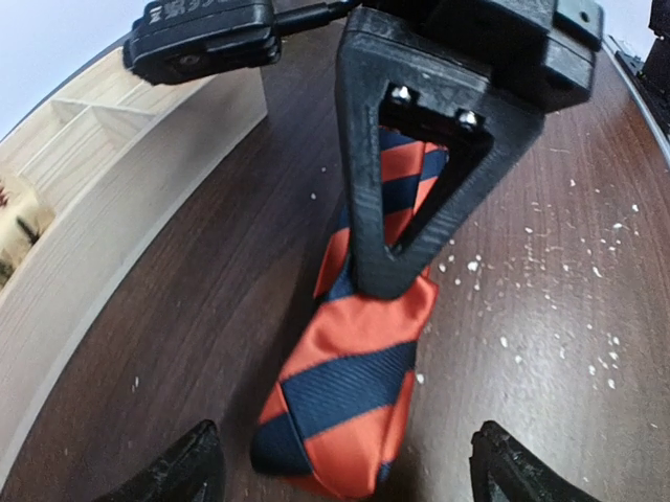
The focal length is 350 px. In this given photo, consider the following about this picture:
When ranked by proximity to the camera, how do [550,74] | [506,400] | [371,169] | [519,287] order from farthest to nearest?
[519,287], [506,400], [371,169], [550,74]

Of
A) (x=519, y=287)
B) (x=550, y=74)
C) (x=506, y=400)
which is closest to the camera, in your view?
(x=550, y=74)

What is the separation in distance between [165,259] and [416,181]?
0.135 meters

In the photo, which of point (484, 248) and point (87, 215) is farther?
point (484, 248)

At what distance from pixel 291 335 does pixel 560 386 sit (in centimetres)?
12.2

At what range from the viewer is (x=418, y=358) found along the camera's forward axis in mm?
141

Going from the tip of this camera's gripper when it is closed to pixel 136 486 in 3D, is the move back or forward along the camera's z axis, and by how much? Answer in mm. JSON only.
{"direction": "back", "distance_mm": 38}

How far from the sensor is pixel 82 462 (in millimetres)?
112

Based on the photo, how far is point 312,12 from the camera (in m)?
0.099

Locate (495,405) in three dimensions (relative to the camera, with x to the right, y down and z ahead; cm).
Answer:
(6.2, 5.9, 12.8)

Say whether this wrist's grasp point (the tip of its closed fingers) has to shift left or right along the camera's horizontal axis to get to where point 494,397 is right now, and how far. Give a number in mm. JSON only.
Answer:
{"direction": "right", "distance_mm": 61}

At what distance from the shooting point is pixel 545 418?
0.122m

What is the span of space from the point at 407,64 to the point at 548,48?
38 millimetres

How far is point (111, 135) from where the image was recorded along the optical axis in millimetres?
187

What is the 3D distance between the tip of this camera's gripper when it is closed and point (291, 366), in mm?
28

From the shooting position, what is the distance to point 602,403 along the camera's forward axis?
0.403ft

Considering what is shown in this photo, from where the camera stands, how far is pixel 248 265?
167 mm

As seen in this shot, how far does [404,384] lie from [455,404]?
0.144 feet

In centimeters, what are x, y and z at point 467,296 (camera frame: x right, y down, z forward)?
(5.7, 1.6, 15.5)

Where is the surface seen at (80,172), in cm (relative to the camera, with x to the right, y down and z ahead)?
(-17.3, -5.9, 18.2)

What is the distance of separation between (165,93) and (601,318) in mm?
316

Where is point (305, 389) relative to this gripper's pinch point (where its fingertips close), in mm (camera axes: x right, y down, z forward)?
(-12, -18, -1)

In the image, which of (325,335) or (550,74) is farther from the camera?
(325,335)

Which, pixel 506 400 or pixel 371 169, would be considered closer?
pixel 371 169

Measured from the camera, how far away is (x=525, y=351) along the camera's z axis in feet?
0.457

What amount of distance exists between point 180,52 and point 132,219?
97mm

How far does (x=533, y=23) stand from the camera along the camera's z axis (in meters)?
0.062
